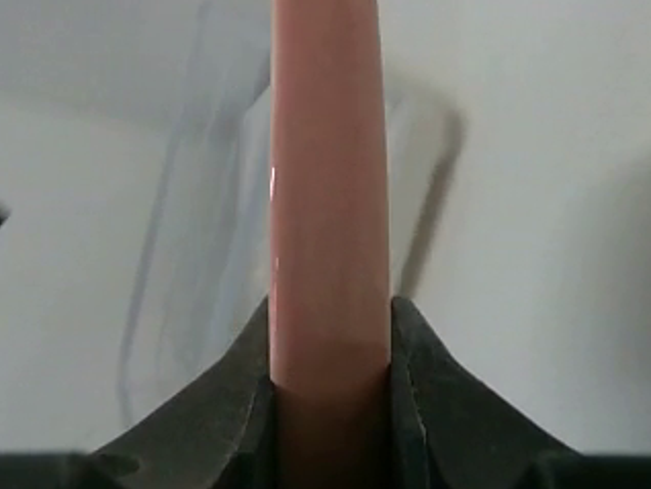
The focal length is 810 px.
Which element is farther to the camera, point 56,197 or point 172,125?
point 172,125

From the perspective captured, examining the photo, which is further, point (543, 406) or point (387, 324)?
point (543, 406)

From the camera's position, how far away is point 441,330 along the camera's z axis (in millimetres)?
540

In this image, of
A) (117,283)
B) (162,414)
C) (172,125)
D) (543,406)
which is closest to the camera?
(162,414)

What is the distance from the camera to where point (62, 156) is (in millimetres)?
1066

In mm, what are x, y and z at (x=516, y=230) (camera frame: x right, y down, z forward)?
(113, -9, 475)

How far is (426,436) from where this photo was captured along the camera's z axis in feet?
0.272

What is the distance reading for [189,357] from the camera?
1059mm

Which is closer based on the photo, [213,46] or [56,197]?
[213,46]

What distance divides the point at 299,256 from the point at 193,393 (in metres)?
0.021

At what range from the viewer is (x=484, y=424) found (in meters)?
0.086

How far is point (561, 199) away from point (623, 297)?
0.241 ft

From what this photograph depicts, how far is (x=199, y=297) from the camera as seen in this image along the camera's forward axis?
108.8 cm

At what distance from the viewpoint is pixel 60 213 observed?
3.420 feet

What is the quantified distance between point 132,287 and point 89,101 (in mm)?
258

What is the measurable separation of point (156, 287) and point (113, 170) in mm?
170

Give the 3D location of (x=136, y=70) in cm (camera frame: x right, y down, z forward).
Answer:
(-23.9, -22.0, 100.7)

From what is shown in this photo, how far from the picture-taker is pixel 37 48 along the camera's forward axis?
95.8 centimetres

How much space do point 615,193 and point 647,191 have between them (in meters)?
0.023

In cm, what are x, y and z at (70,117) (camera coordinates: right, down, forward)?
(-34.5, -17.3, 108.8)

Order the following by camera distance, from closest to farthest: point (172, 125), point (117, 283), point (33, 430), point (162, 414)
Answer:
point (162, 414) → point (33, 430) → point (117, 283) → point (172, 125)

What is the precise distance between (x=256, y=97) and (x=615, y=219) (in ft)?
2.389

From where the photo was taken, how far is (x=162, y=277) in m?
1.075
